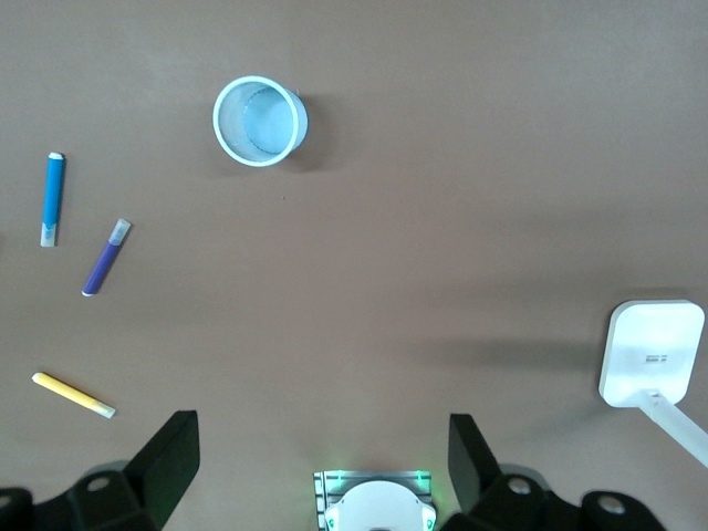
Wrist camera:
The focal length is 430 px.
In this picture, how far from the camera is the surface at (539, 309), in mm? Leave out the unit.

611

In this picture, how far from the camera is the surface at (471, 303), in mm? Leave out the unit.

612

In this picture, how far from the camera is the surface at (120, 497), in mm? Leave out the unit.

102

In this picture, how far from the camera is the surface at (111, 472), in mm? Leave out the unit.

109

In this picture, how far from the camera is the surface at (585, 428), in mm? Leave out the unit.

675

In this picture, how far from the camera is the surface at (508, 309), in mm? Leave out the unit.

613

